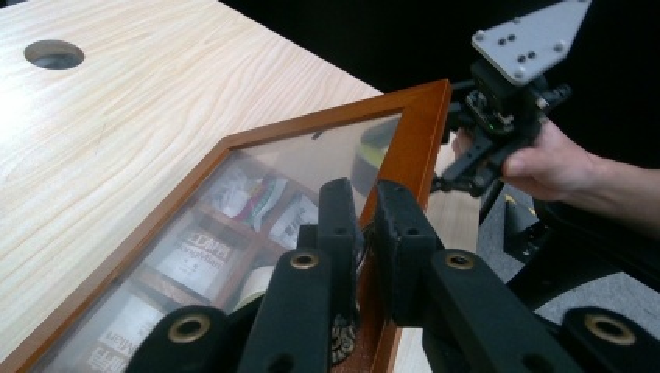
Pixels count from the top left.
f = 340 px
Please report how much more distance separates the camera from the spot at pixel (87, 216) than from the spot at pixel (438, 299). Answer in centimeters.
About 20.3 centimeters.
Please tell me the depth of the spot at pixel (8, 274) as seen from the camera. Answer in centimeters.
About 23.1 centimeters.
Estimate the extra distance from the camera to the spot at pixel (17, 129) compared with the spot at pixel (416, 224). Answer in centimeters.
About 21.0 centimeters.
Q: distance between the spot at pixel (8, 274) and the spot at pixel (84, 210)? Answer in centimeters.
About 6.2 centimeters.
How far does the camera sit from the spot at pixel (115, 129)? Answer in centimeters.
About 32.7 centimeters.
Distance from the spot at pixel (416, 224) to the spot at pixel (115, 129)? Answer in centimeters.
About 34.1 centimeters.
